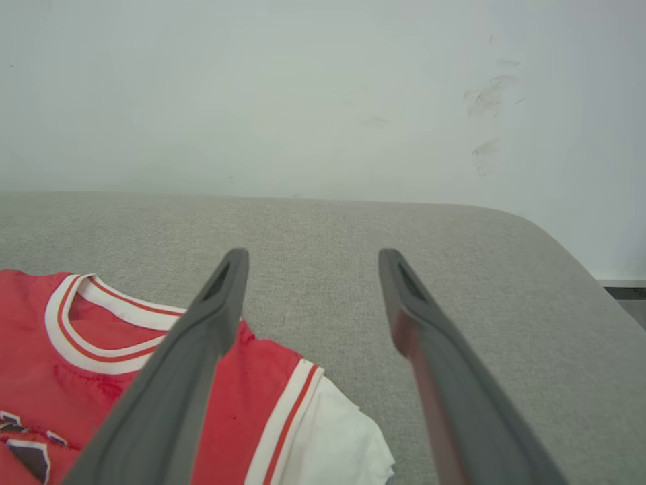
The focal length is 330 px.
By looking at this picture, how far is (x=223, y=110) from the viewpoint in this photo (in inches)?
22.64

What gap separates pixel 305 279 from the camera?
30.8cm

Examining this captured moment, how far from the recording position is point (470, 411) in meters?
0.062

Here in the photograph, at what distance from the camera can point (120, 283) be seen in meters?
0.289

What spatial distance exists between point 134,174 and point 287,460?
0.643m

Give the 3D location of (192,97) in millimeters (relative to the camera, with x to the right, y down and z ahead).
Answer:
(-231, -257, 563)

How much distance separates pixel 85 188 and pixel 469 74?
0.769m

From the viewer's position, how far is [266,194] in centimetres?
66.7

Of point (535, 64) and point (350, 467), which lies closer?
point (350, 467)

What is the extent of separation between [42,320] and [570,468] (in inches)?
14.67

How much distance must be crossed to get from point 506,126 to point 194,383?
674 mm

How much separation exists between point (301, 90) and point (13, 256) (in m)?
0.463

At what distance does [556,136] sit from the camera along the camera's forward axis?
1.962 feet

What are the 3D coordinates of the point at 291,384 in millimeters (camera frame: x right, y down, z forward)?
(-21, 92, 213)

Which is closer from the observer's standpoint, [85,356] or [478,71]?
[85,356]

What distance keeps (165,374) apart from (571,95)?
0.730 metres

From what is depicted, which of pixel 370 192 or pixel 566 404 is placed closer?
pixel 566 404

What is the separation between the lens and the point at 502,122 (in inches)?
23.04

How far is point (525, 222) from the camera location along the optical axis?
17.93 inches

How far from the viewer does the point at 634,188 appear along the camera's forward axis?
25.63 inches

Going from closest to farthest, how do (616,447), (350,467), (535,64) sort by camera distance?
(350,467) → (616,447) → (535,64)

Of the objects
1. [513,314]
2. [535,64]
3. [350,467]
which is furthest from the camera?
[535,64]

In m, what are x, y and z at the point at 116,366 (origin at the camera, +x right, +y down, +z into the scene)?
(-0.137, 0.082, 0.210)
